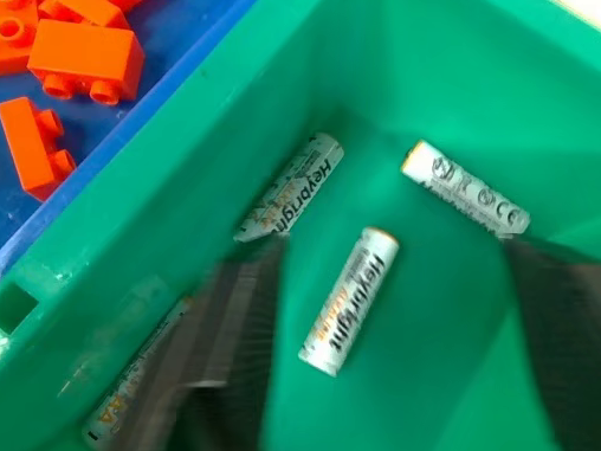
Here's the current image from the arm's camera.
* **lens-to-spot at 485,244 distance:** 17.7 centimeters
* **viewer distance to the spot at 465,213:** 17.4 centimeters
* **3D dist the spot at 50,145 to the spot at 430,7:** 12.8 centimeters
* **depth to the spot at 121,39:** 16.4 centimeters
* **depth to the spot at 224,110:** 9.5 centimeters
